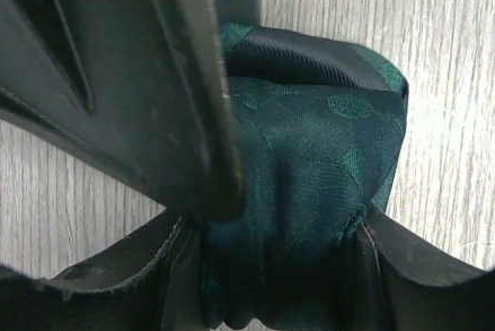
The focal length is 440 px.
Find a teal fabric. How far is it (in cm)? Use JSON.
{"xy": [320, 145], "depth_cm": 9.9}
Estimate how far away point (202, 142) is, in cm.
7.4
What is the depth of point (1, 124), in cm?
15.8
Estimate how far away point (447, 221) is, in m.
0.160
